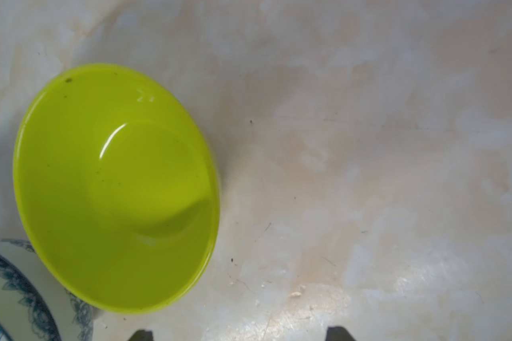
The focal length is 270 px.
> Please give the horizontal and the vertical move that line up the jaws with the lime-green bowl near (117, 188).
Options: left 7.7 cm, then up 0.4 cm | right 7.7 cm, then up 0.4 cm
left 7.7 cm, then up 0.4 cm
> How far should I advance the hand so its fingertips are level with the lime-green bowl near (117, 188)?
Options: 8.9 cm | 42.0 cm | 19.3 cm
8.9 cm
